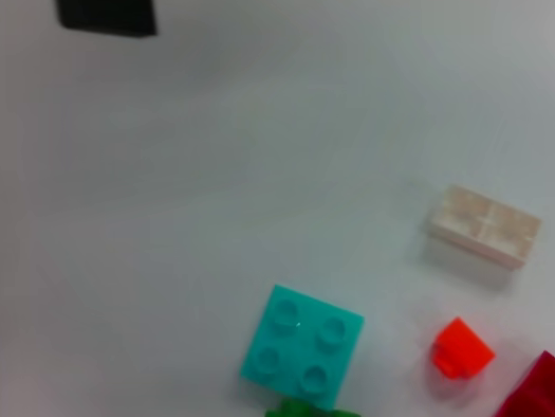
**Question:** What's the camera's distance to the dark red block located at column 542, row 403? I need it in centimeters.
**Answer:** Looks like 18.6 centimeters.

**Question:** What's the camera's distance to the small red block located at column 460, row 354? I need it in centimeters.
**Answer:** Looks like 18.9 centimeters.

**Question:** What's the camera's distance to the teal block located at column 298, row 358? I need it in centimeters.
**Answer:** Looks like 19.7 centimeters.

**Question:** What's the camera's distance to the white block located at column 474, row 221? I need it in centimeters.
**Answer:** Looks like 20.3 centimeters.

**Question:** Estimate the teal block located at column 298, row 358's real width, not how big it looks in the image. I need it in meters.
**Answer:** Approximately 0.030 meters.

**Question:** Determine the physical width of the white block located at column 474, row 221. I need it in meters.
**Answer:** 0.017 meters

